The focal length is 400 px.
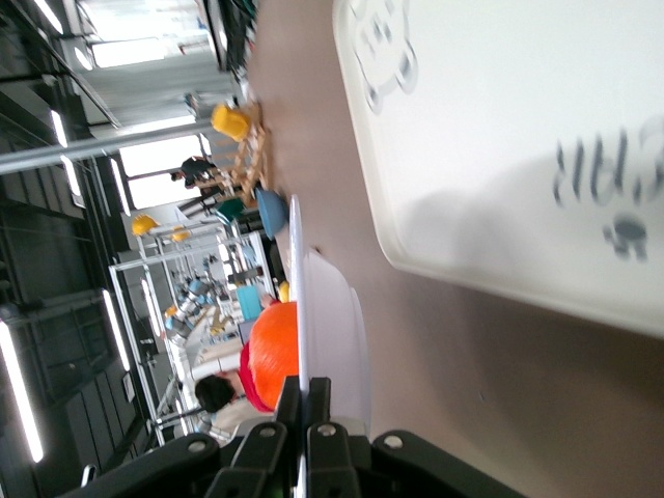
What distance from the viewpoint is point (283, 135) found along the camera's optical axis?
847 mm

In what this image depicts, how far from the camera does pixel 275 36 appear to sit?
705 mm

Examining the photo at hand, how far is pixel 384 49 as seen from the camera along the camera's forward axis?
341mm

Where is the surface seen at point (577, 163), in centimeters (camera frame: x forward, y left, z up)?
(19.2, -11.7, 4.2)

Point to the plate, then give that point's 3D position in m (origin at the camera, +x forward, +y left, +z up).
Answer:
(312, 301), at (0.174, 0.009, -0.022)

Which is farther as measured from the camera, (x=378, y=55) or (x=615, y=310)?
(x=378, y=55)

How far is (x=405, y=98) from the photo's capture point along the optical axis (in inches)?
12.94

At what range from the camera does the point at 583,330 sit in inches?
8.55

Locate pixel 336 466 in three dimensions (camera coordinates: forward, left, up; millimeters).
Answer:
(95, -1, -51)

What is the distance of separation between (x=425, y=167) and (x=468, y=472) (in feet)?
0.860

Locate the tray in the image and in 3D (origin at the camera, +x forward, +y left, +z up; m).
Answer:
[519,136], at (0.222, -0.103, 0.064)

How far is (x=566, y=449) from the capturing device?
0.252 meters

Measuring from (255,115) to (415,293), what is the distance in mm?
793

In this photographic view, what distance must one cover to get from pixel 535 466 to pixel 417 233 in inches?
7.92

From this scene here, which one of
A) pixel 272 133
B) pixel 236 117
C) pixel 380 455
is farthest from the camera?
pixel 236 117

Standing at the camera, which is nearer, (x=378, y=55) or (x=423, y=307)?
(x=378, y=55)

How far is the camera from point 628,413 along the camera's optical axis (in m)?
0.203

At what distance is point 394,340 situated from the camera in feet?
1.656

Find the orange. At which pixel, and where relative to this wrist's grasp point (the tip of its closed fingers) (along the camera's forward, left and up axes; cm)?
(273,353), offset (6.8, 2.5, 0.0)

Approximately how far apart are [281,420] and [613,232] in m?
0.168
